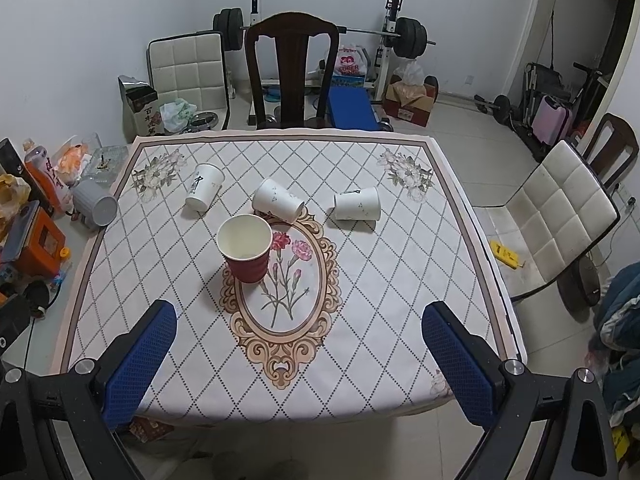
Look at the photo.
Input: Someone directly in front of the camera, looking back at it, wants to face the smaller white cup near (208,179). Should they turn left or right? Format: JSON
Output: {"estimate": "right"}
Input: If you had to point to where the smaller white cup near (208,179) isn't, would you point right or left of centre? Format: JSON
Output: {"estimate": "right"}
